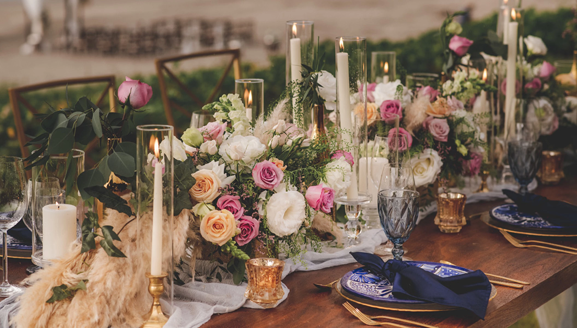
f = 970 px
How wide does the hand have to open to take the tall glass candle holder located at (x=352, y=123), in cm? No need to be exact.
Maybe 6 cm.
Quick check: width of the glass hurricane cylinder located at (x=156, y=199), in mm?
Just about 64 mm.
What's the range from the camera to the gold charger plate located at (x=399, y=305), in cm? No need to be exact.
180 cm, roughly.
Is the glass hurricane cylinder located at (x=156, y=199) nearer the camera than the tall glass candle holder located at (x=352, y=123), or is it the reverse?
Looks like the glass hurricane cylinder.
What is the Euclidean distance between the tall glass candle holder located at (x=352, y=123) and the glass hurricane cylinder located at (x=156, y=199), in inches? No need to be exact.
28 in
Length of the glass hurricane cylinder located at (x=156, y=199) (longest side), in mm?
Estimated 332 mm.
